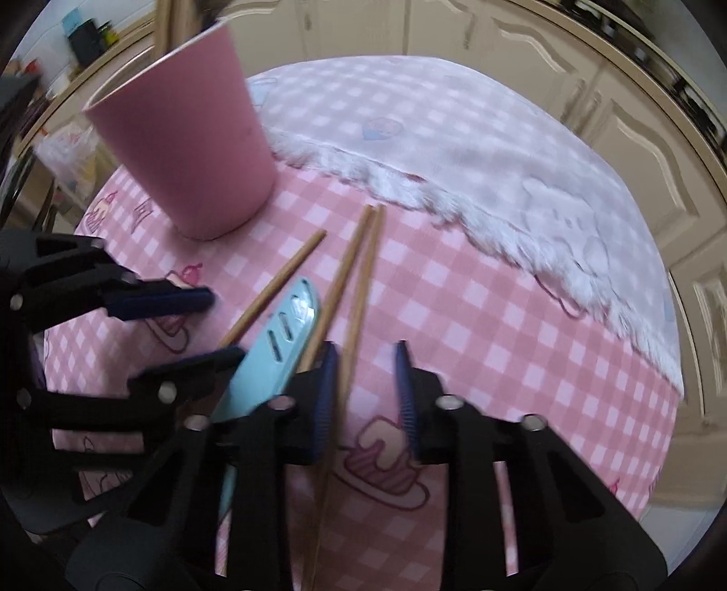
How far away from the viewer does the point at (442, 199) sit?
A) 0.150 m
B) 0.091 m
A)
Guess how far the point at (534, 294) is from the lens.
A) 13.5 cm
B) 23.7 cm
A)
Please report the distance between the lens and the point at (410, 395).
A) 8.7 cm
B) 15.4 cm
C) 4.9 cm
A)
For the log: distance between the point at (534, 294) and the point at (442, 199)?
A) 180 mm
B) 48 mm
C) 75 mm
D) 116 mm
C)
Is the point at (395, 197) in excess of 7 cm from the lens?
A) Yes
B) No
A)
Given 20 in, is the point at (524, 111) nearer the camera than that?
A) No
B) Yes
B)
